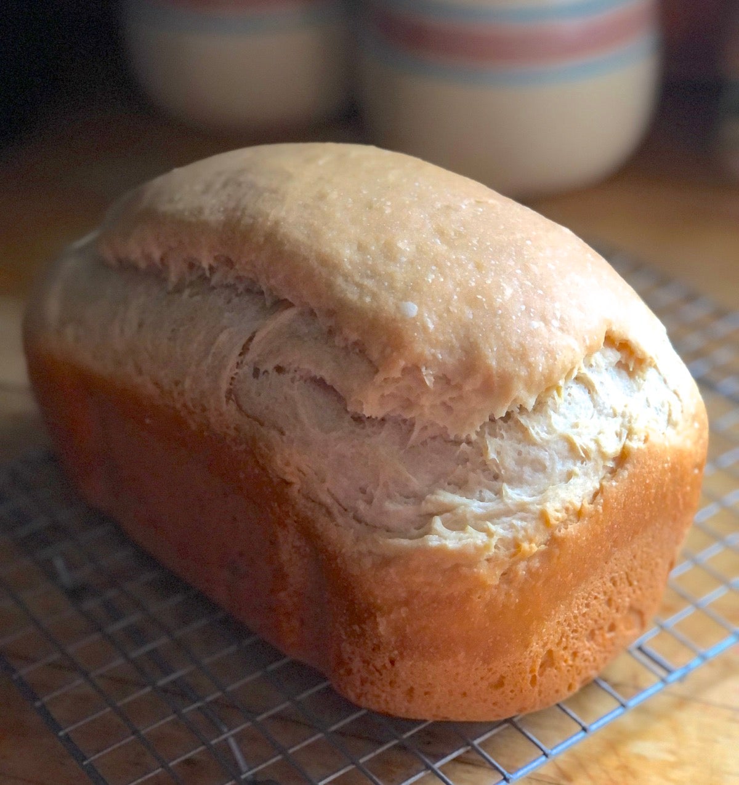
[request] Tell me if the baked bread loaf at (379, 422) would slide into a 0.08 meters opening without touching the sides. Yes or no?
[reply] No.
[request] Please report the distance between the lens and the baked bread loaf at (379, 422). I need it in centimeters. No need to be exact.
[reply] Roughly 39 centimeters.
